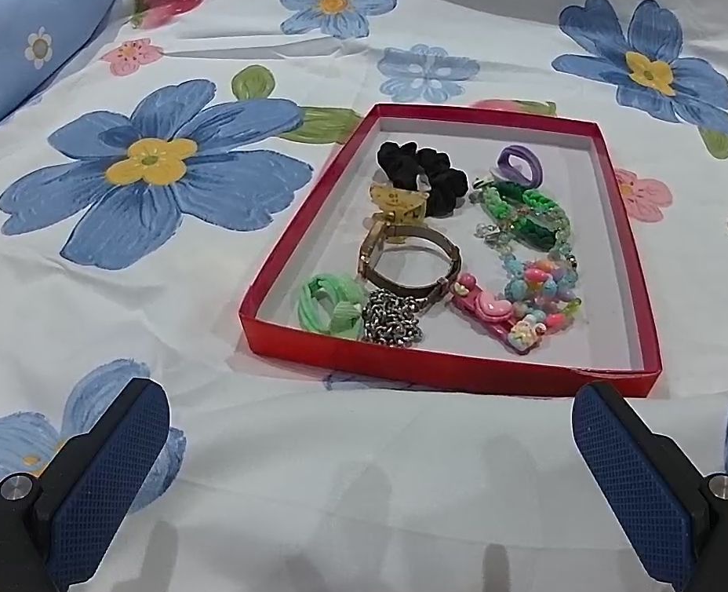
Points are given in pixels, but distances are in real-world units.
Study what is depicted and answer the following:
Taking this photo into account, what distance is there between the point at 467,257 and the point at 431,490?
0.587 ft

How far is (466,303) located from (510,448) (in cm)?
10.9

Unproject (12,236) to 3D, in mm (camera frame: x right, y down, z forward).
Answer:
(-275, -38, 304)

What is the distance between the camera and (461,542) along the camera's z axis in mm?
149

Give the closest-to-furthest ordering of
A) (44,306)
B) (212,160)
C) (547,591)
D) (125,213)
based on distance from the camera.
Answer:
1. (547,591)
2. (44,306)
3. (125,213)
4. (212,160)

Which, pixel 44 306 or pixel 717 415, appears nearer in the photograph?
pixel 717 415

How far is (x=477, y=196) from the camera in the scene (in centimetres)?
35.6

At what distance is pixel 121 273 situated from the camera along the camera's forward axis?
284mm

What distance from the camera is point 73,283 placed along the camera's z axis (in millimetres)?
273

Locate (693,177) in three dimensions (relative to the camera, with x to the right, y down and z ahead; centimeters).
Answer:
(31.1, -10.4, 37.1)

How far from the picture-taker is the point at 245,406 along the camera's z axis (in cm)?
18.4

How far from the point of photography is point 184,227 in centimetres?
31.9

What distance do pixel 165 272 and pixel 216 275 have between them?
0.033 m

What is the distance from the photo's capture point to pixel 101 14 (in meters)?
0.531

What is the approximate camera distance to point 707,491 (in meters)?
0.064

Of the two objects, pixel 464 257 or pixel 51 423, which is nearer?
pixel 51 423

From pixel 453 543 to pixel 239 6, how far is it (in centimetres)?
63.2

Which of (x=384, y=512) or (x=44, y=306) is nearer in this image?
(x=384, y=512)

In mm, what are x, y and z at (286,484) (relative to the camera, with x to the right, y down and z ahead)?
(-27, 67, 161)

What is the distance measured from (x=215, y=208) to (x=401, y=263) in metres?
0.141

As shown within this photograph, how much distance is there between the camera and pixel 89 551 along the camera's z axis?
67mm

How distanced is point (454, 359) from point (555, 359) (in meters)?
0.065

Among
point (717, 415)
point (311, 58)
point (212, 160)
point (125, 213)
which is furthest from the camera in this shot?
point (311, 58)
